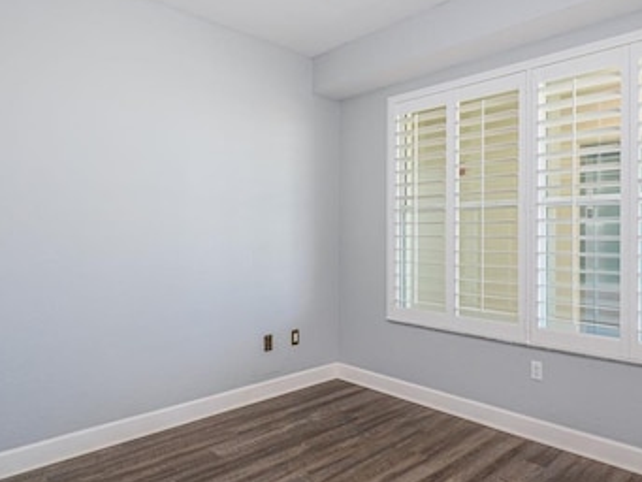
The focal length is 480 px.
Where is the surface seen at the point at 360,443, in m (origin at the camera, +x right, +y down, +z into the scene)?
(0.26, 1.19, 2.84)

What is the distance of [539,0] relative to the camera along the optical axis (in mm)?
2405

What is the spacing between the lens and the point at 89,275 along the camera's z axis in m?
2.95

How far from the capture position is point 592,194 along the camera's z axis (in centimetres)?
245

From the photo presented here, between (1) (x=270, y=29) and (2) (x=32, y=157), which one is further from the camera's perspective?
(1) (x=270, y=29)

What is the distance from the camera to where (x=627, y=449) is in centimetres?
230

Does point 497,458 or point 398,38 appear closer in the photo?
point 497,458

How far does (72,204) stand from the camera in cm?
290

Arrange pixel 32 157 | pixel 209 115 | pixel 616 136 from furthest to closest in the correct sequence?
pixel 209 115 → pixel 32 157 → pixel 616 136

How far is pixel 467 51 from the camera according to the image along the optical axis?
2.95 m

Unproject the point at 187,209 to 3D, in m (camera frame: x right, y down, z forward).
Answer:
(-0.83, -0.20, 3.32)

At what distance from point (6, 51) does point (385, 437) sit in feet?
9.56

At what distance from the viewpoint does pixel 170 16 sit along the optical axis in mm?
3225

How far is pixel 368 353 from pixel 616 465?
1963 millimetres

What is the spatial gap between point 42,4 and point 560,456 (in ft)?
12.2

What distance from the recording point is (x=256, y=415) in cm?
336

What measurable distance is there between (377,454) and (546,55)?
249cm

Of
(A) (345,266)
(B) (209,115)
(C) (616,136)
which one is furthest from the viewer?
(A) (345,266)

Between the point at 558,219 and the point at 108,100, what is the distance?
2699 millimetres

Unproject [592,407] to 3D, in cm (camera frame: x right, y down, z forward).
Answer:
(151, 92, 247)

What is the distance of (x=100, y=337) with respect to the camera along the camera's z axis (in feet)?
9.84

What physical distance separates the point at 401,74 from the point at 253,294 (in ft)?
6.36

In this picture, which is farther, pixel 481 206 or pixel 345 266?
pixel 345 266
